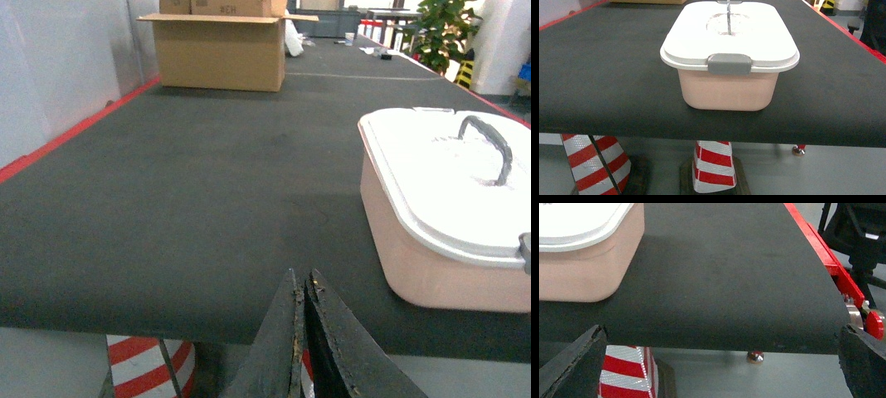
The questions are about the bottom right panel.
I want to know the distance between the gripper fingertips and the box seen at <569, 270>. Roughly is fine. 37 cm
